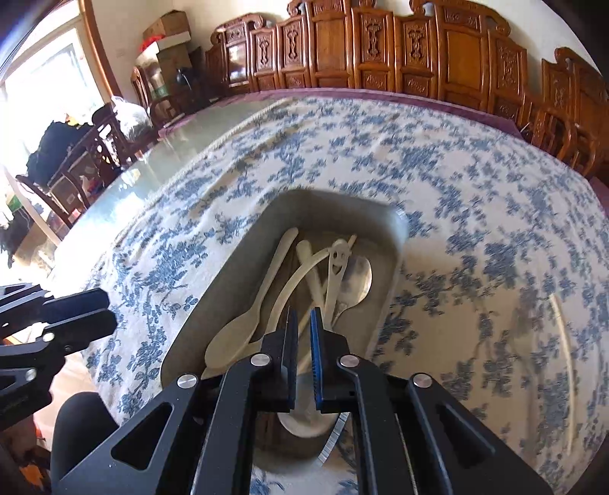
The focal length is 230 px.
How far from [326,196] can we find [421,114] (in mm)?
437

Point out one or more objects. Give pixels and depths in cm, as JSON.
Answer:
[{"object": "tray", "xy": [396, 243], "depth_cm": 20.0}]

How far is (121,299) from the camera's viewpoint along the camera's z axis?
0.242m

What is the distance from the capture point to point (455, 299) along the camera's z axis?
0.177 meters

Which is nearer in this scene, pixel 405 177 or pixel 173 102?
pixel 405 177

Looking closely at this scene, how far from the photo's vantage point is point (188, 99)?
1285 millimetres

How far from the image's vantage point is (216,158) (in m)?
0.418

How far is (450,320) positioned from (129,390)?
12.64 inches

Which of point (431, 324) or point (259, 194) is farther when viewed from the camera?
point (259, 194)

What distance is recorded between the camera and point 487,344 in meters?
0.145

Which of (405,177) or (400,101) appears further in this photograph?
(400,101)

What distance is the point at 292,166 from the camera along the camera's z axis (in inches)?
13.47

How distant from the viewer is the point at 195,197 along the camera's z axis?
344 mm

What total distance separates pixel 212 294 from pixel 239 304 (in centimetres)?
3.7

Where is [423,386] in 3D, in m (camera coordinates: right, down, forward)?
(0.041, 0.043, 0.063)

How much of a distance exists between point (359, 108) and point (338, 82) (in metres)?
0.826

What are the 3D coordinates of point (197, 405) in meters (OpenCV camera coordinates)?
(-0.035, 0.049, 0.060)

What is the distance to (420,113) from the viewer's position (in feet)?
1.418
